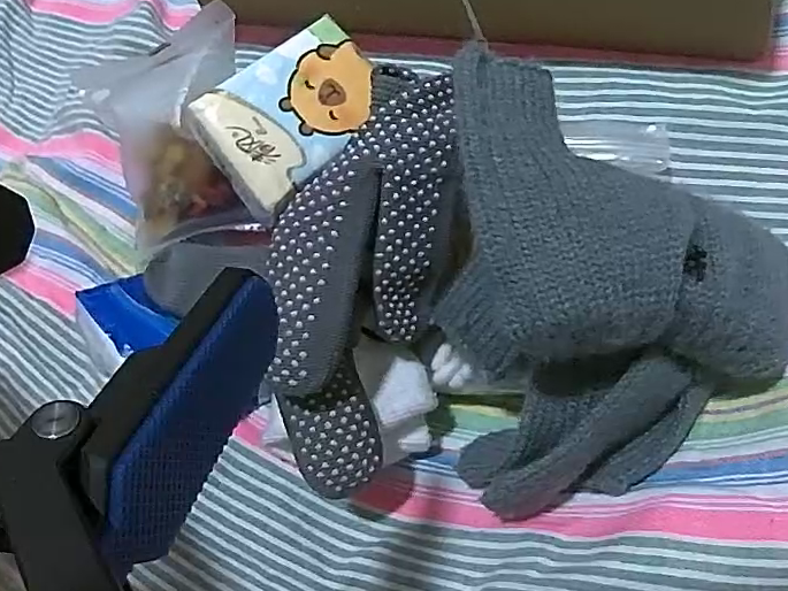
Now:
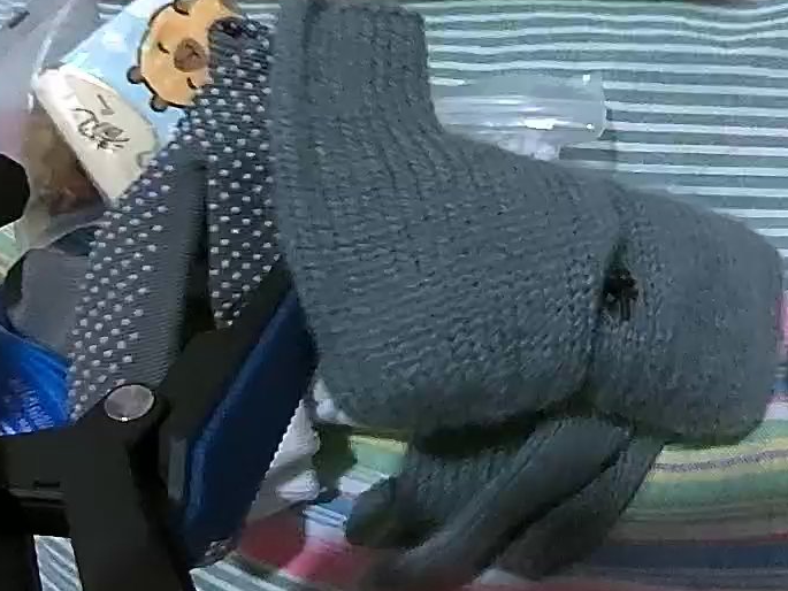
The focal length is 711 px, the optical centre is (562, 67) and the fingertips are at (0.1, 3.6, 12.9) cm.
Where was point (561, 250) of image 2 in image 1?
[661, 230]
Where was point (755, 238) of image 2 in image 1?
[779, 242]
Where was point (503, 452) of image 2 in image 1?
[600, 390]
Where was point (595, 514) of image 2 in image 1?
[662, 444]
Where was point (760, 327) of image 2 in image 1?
[784, 298]
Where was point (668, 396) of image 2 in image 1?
[726, 340]
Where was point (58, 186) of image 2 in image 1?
[191, 195]
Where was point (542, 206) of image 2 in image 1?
[647, 201]
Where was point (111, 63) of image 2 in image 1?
[263, 93]
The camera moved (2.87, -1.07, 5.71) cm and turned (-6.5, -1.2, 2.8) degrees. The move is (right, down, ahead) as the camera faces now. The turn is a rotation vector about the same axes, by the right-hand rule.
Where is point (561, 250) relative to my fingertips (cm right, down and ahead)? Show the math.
Match in image 1: (661, 230)
Lens distortion: small
With the camera's turn undone = (661, 230) rotated by (6.5, 1.2, -2.8) degrees = (680, 142)
Disparity in x = 680 - 561 = 119 px
Pixels from centre = 680 - 562 = 118 px
Depth = (focal length · move right - pixels from centre · move ahead) / disparity = (711 · 2.87 - 118 · 5.71) / 119 = (2040.57 - 673.78) / 119 = 1366.79 / 119 = 11.5 cm
Right of the camera = (x - centre x) · depth / focal length = (561 - 562) · 11.5 / 711 = 0.0 cm
Down from the camera = (y - centre y) · depth / focal length = (250 - 67) · 11.5 / 711 = 3.0 cm
From the fingertips = (right, down, depth) - fingertips = (0.0, 3.0, 11.5) - (0.1, 3.6, 12.9) = (-0.1, -0.6, -1.4) cm
Between the fingers? yes
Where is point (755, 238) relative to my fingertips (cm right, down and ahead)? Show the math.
Match in image 1: (779, 242)
Lens distortion: small
With the camera's turn undone = (779, 242) rotated by (6.5, 1.2, -2.8) degrees = (797, 148)
Disparity in y = 148 - 238 = -90 px
Pixels from centre = 148 - 67 = 81 px
Depth = (focal length · move down - pixels from centre · move ahead) / disparity = (711 · (-1.07) - 81 · 5.71) / (-90) = (-760.77 - 462.51) / (-90) = -1223.28 / (-90) = 13.6 cm
Right of the camera ≈ 3.9 cm
Down from the camera ≈ 3.4 cm
From the fingertips = (right, down, depth) - fingertips = (3.9, 3.4, 13.6) - (0.1, 3.6, 12.9) = (3.8, -0.2, 0.7) cm
Between the fingers? maybe
